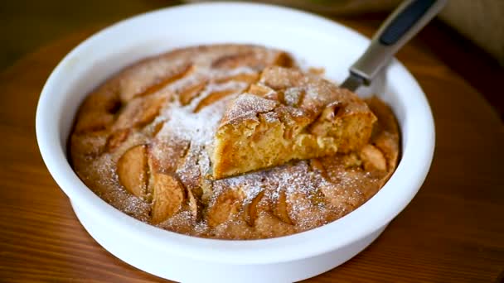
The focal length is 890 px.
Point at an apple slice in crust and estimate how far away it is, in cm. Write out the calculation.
Position in the image: (133, 170)
Edge pixels: (133, 146), (134, 194)
Size in pixels = sqrt((134 - 133)^2 + (194 - 146)^2) = 48 px
True size: about 3.4 cm
Depth = focal length * true size / size in pixels = 890 * 3.4 / 48 = 63.0 cm
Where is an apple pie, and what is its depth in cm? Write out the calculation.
Position in the image: (230, 143)
Edge pixels: (71, 136), (397, 153)
Size in pixels = sqrt((397 - 71)^2 + (153 - 136)^2) = 326 px
True size: about 23.1 cm
Depth = focal length * true size / size in pixels = 890 * 23.1 / 326 = 63.1 cm
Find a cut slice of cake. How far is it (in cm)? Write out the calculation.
Position in the image: (288, 122)
Edge pixels: (213, 141), (365, 104)
Size in pixels = sqrt((365 - 213)^2 + (141 - 104)^2) = 156 px
True size: about 11.1 cm
Depth = focal length * true size / size in pixels = 890 * 11.1 / 156 = 63.3 cm
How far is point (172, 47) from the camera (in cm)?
74.3
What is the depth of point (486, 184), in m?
0.655
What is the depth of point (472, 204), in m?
0.638
